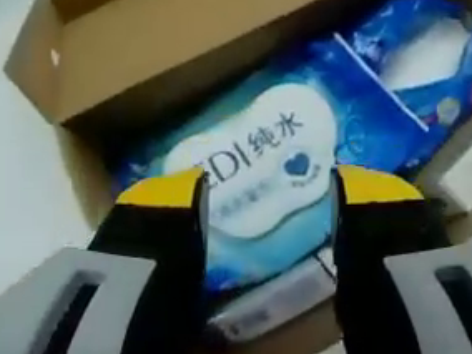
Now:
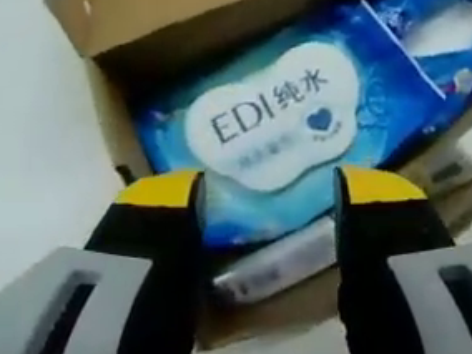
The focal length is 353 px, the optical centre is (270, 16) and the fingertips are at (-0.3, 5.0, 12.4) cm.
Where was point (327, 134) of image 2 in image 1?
[306, 178]
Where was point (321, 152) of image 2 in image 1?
[300, 197]
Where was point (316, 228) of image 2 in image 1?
[301, 269]
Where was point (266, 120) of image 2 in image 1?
[243, 168]
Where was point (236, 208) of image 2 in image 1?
[221, 254]
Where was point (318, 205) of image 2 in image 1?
[300, 248]
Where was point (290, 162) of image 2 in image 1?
[269, 208]
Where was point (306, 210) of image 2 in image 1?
[289, 253]
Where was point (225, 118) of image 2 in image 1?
[201, 168]
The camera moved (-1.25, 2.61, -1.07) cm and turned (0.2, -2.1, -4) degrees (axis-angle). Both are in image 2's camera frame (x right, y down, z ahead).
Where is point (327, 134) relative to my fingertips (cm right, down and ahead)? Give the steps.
Match in image 1: (306, 178)
Lens distortion: too large to triangulate
Depth: about 19.7 cm
Right of the camera: about 3.4 cm
Down from the camera: about 6.9 cm
Offset = (right, down, depth) - fingertips = (3.4, 6.9, 19.7) - (-0.3, 5.0, 12.4) = (3.7, 1.9, 7.3) cm
If I closed now, would that point be between the fingertips? no
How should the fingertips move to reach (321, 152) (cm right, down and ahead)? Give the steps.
Match in image 1: (300, 197)
Lens distortion: too large to triangulate
Depth: about 19.2 cm
Right of the camera: about 3.0 cm
Down from the camera: about 7.9 cm
Offset = (right, down, depth) - fingertips = (3.0, 7.9, 19.2) - (-0.3, 5.0, 12.4) = (3.3, 2.9, 6.8) cm
If I closed now, would that point be between the fingertips? no
